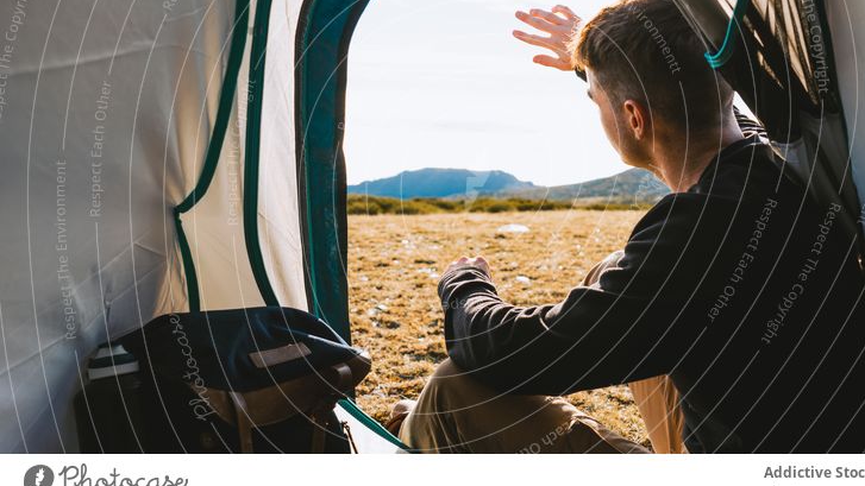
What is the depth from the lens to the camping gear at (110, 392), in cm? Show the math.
Opposite edges: (111, 344), (111, 453)
Physical size parallel to the image plane ≈ 19.1 cm
Apparent size = 453 - 344 = 109 px
Focal length ≈ 740 px
Distance = focal length · physical size / apparent size = 740 · 19.1 / 109 = 129.7 cm
